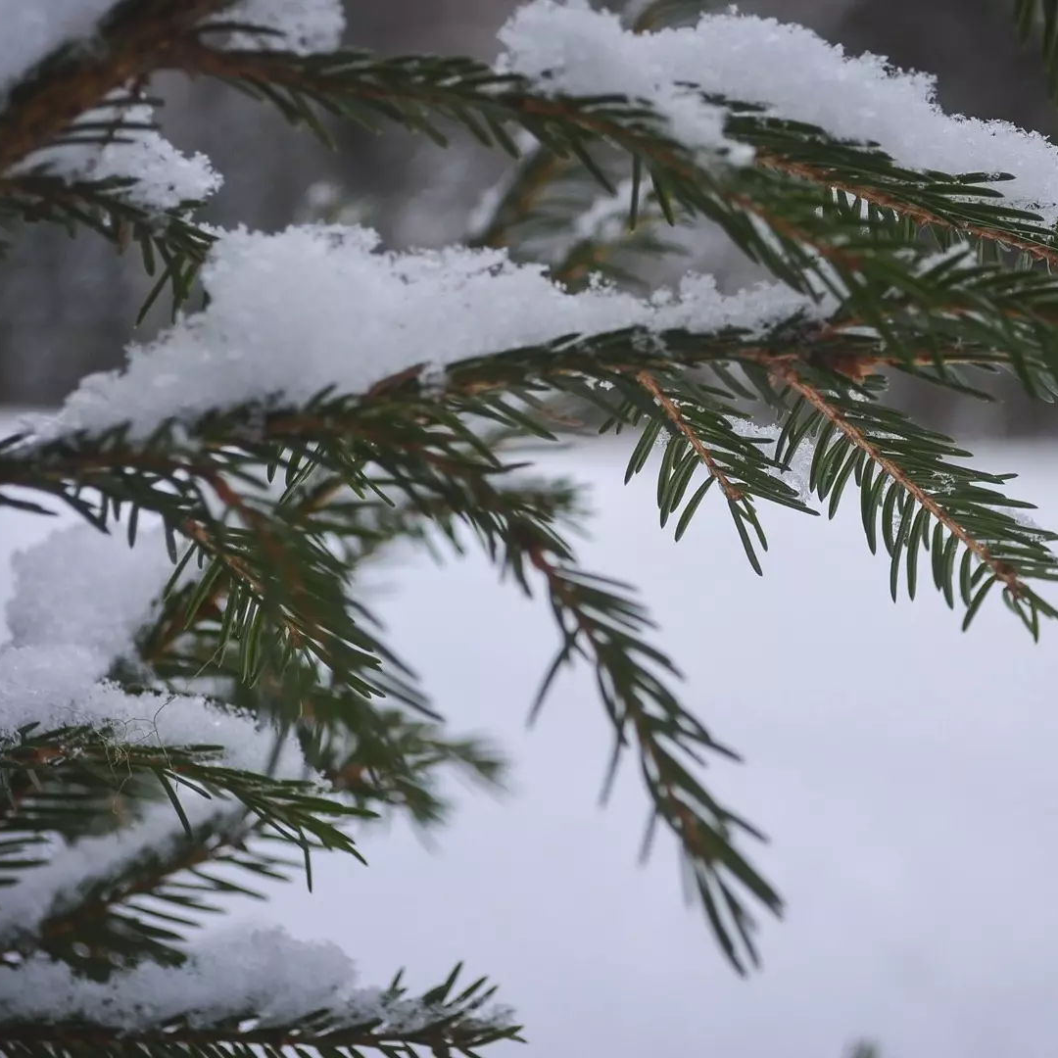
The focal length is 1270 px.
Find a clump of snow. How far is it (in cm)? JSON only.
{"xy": [368, 322], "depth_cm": 23.0}
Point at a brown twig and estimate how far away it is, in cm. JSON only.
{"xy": [692, 437], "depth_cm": 26.6}
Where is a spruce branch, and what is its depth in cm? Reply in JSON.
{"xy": [660, 157], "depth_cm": 21.5}
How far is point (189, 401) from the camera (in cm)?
22.1
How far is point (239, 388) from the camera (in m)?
0.22
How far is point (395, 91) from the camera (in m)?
0.22
